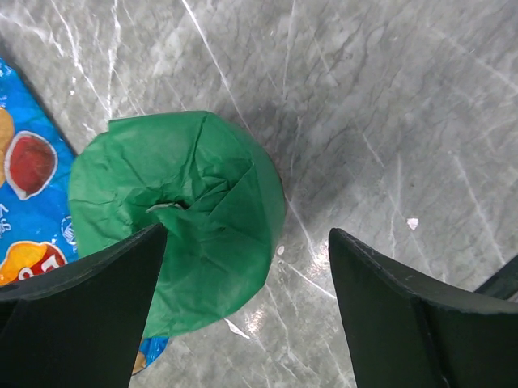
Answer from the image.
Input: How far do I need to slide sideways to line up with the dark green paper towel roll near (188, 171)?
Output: Estimate: 1.1 in to the left.
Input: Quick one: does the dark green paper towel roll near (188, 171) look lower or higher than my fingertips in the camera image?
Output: In the camera image, the dark green paper towel roll near (188, 171) appears higher than the fingertips.
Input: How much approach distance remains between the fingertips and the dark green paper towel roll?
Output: The dark green paper towel roll is 0.8 in ahead.
